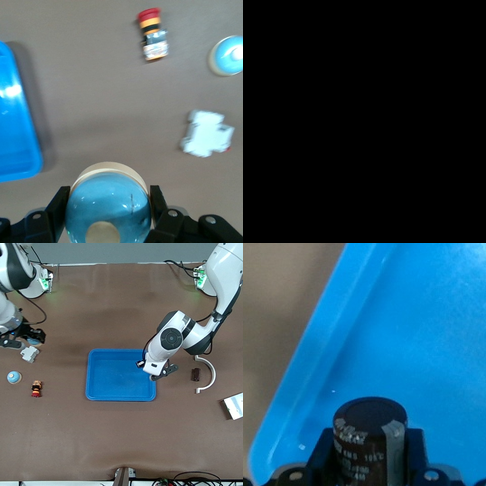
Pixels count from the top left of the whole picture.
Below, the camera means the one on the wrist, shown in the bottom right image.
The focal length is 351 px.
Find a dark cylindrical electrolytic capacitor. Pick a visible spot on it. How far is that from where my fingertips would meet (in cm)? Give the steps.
Where the fingertips would meet: at (372, 461), depth ≈ 16.4 cm
Dark cylindrical electrolytic capacitor: at (367, 462), depth ≈ 12.9 cm
Forward = object depth - fingertip depth = 12.9 - 16.4 = -3.5 cm
Right of the fingertips ≈ 0.1 cm
Down from the fingertips ≈ -1.3 cm
Total distance = √(forward² + right² + down²) = √((-3.5)² + 0.1² + (-1.3)²) = 3.7 cm
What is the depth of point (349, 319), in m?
0.206
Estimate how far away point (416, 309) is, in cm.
21.4
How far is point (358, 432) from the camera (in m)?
0.128
